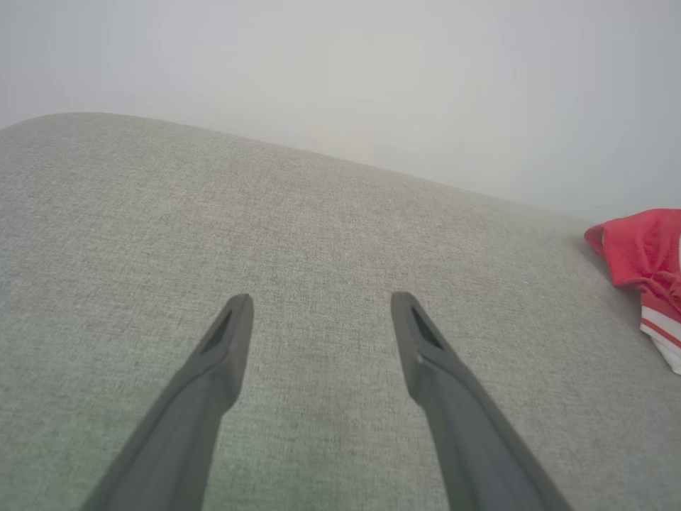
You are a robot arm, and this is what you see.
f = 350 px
<question>Given pixel (151, 304) and pixel (674, 225), return the one closer to the camera.</question>
<answer>pixel (151, 304)</answer>
<question>What depth would a depth sensor at the camera report for pixel (19, 397) in mm?</question>
<answer>approx. 130 mm</answer>
<question>Looking at this photo, what's the depth of pixel (507, 212) in mm?</question>
<answer>approx. 348 mm</answer>
<question>Give the depth of pixel (533, 66) relative to the camera. Use mm.</question>
<answer>approx. 481 mm</answer>
